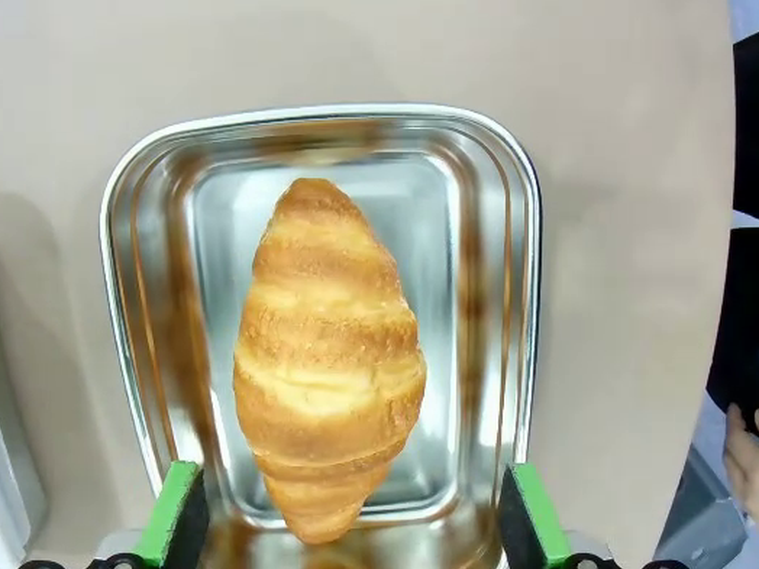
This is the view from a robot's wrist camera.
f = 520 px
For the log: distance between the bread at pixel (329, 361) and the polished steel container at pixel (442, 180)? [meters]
0.081 meters
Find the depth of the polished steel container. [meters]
0.187 meters
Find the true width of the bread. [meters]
0.064 meters
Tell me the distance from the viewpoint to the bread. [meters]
0.161 meters
